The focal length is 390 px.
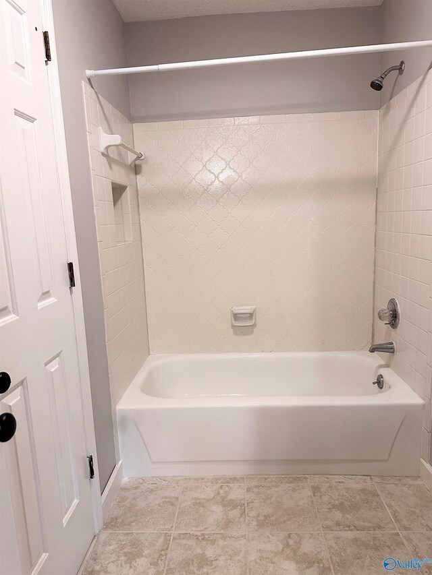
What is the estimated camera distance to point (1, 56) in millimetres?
1177

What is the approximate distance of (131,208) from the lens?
2633 millimetres

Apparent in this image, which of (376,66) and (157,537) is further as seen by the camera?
(376,66)

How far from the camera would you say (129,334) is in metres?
2.46

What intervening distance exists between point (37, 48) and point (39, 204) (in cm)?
56

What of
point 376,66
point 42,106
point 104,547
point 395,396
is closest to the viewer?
point 42,106

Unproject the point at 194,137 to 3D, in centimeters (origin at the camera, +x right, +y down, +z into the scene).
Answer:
(-15, -103, 270)

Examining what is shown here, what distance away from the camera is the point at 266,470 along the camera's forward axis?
219cm

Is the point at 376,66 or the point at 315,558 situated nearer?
the point at 315,558

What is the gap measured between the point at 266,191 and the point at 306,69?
0.82 meters

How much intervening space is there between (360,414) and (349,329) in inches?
33.3

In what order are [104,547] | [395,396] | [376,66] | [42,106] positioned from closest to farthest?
[42,106]
[104,547]
[395,396]
[376,66]

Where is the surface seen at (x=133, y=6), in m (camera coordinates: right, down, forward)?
(-0.50, -1.71, 2.38)

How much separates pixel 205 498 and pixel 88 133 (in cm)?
191

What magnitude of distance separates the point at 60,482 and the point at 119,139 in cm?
160

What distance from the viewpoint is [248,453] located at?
2.17m

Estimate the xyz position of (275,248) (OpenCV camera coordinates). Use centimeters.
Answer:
(42, -28, 279)

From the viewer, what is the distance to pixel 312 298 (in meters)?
2.82

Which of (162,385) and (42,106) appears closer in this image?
(42,106)

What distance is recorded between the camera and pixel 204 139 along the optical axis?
2.69m

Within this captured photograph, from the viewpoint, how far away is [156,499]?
80.4 inches

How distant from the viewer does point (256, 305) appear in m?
2.87

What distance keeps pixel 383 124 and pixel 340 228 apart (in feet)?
2.31
